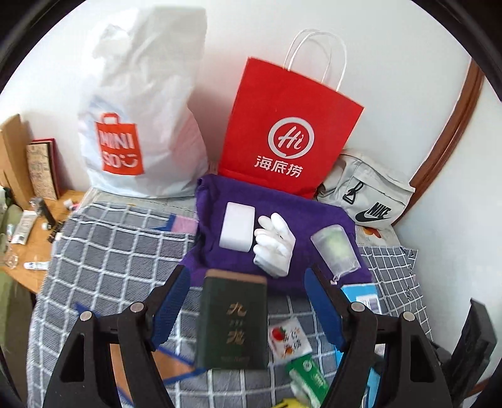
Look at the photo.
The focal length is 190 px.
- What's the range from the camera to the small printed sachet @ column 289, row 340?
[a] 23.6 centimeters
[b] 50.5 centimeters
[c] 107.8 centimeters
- [a]
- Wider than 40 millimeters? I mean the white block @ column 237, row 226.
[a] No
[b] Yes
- [b]
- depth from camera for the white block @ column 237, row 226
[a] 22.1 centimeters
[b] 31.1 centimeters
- [b]
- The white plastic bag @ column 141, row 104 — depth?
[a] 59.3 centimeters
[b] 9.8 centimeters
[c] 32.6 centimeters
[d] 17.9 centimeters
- [d]
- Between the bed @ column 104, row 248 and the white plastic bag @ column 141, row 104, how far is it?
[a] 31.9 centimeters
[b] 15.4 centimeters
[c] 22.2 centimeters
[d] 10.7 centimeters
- [c]
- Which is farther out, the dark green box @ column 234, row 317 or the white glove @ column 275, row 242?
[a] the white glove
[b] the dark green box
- [a]
